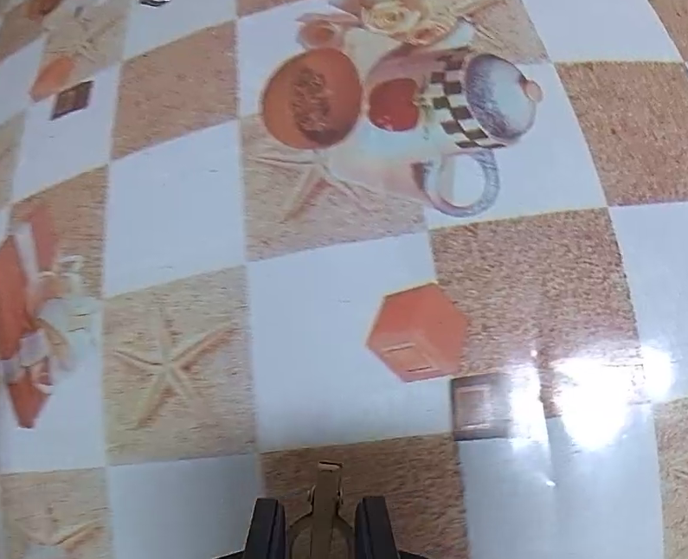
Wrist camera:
- How far does the surface at <243, 344> lie from the point of view of this shot?
[A] 15.3 inches
[B] 7.0 inches
[C] 3.2 inches
- [B]
- How far does the surface at <112, 240> lie from the point of view of this shot?
[A] 13.6 inches
[B] 2.9 inches
[C] 8.1 inches
[D] 4.8 inches
- [C]
- How far does the surface at <623, 249> lie from the point of view of this shot?
[A] 6.3 inches
[B] 3.0 inches
- [A]
